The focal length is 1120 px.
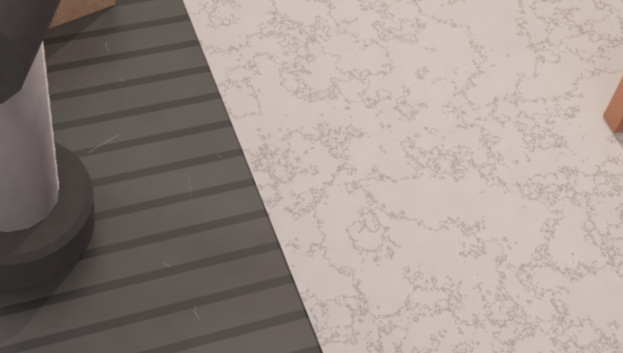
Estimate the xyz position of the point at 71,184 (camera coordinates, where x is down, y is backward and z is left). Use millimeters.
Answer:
(5, -673, 144)

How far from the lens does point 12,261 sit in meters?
0.64

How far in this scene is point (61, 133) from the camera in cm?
73.9

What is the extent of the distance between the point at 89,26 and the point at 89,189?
0.556 ft

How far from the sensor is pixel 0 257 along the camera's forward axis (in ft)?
2.10

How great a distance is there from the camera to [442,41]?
6.693 ft

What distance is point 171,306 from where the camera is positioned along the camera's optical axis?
2.204 feet

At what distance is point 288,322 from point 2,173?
19.1cm

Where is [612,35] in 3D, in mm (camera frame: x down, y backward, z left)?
(-267, -2102, -569)

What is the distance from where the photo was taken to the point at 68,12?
0.79 meters

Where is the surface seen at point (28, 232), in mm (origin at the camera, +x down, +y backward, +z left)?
(32, -650, 164)

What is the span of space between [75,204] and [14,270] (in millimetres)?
52

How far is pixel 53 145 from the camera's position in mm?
634

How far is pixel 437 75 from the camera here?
1988 mm

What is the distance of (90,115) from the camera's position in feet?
2.46
